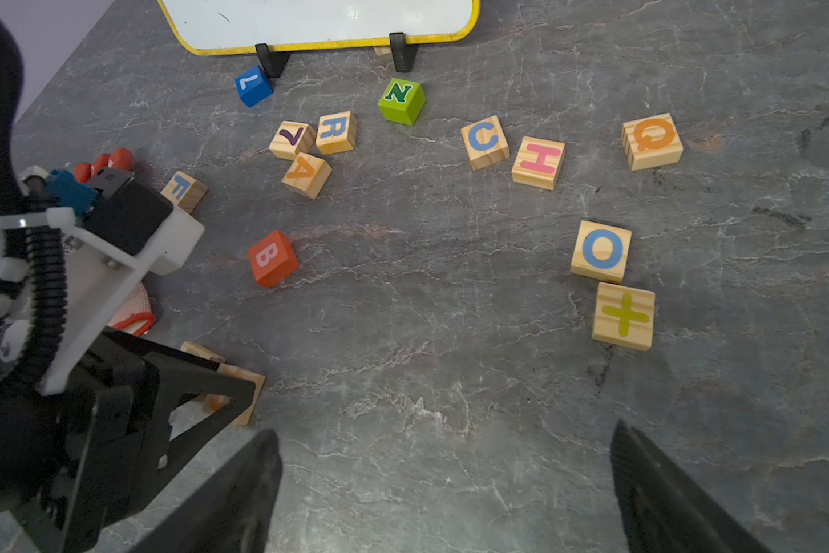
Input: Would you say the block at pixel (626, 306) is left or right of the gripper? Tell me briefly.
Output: The block at pixel (626, 306)? right.
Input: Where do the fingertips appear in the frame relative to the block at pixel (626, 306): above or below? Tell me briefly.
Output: The fingertips appear below the block at pixel (626, 306) in the frame.
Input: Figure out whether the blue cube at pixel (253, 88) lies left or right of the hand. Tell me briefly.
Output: Confirmed: left.
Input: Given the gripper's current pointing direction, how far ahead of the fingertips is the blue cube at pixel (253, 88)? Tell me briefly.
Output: 33.8 cm more.
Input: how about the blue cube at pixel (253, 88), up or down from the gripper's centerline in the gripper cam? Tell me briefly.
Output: Up, in the image.
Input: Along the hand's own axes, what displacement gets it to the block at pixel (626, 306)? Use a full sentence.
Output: The gripper should go 10.1 cm to the right, 4.2 cm down and 11.5 cm forward.
